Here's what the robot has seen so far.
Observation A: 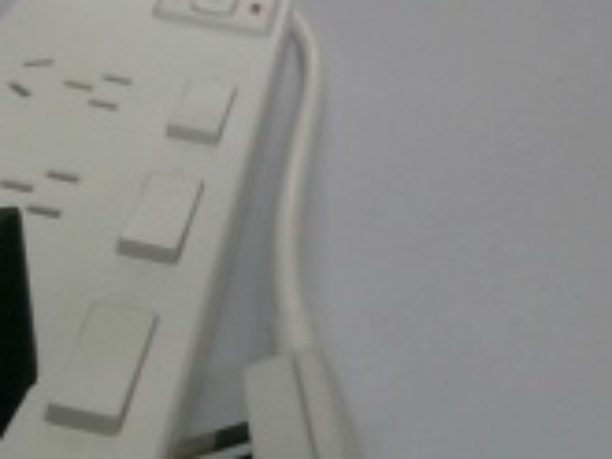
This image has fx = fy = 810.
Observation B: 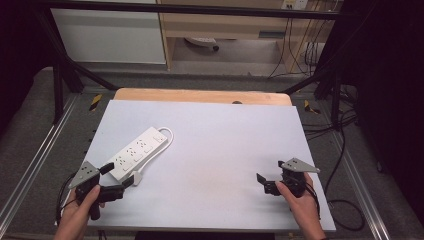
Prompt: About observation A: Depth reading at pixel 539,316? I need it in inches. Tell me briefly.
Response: Around 8.7 in.

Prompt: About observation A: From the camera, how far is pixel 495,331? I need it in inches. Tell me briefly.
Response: It's about 8.5 in away.

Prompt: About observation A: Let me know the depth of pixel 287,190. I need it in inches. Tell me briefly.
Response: Pixel 287,190 sits about 8.7 in away.

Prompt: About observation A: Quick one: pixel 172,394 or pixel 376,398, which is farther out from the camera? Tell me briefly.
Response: Pixel 376,398 is deeper.

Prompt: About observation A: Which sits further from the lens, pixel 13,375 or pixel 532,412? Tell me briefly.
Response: It's pixel 532,412.

